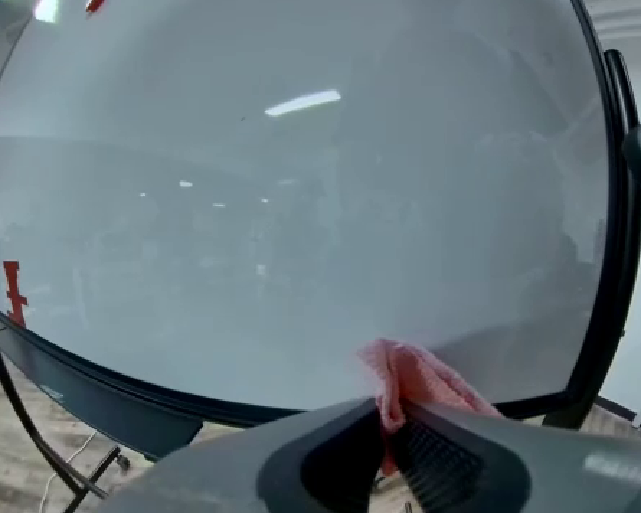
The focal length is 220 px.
Prompt: Tell me the distance from the viewpoint to pixel [277, 255]. I need it in mm.
Response: 109 mm

Prompt: Tell me the distance from the viewpoint to pixel [323, 322]. I need it in mm.
Response: 108 mm

Prompt: Tell me the distance from the viewpoint to pixel [359, 92]. I need it in mm.
Response: 100 mm

Prompt: Tell me the distance from the viewpoint to pixel [333, 180]. I need it in mm.
Response: 104 mm

Prompt: Tell me the distance from the viewpoint to pixel [248, 247]. I need it in mm.
Response: 111 mm

